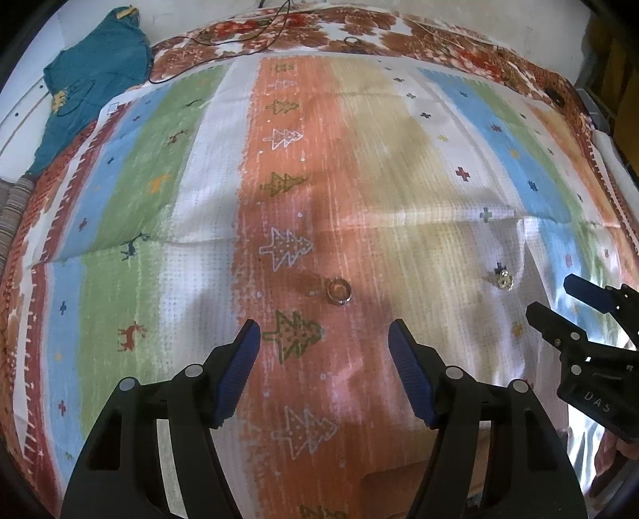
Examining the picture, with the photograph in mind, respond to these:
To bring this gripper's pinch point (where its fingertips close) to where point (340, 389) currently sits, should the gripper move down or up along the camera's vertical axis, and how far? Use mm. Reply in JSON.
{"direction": "down", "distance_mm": 50}

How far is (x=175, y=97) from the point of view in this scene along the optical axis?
291mm

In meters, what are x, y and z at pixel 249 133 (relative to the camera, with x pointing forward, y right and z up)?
(0.240, -0.083, 0.147)

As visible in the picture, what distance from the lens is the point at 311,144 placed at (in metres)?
0.236

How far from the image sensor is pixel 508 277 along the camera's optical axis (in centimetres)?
18.1

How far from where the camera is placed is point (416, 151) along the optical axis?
23.5cm

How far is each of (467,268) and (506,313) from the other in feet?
0.185

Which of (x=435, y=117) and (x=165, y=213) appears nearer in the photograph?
(x=165, y=213)

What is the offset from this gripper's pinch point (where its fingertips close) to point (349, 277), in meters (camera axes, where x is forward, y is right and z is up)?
(0.051, 0.020, 0.024)

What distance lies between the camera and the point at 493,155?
0.811 ft

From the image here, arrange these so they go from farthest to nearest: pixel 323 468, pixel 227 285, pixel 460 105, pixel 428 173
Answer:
pixel 460 105, pixel 428 173, pixel 227 285, pixel 323 468

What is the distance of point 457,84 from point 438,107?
0.593 ft

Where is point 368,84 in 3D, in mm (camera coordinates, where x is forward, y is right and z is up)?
(300, 69, 275)

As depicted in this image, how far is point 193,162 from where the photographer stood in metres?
0.222

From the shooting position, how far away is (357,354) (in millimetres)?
160

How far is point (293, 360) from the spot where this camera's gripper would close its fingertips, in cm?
4.4

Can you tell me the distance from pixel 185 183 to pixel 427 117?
309mm

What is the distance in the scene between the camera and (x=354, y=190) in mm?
211

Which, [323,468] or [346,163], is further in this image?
[346,163]

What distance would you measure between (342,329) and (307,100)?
0.283 m

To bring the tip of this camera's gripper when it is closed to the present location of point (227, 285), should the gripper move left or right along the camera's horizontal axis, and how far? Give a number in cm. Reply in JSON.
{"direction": "left", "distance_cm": 7.1}

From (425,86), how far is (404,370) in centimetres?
44.4

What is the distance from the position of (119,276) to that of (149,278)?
1.59 inches

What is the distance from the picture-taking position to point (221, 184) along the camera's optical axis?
21.0cm

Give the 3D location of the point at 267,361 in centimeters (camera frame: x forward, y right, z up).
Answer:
(15.3, -3.8, -6.6)

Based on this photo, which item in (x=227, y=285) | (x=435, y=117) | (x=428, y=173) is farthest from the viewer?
(x=435, y=117)

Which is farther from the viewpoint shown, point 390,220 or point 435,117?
point 435,117
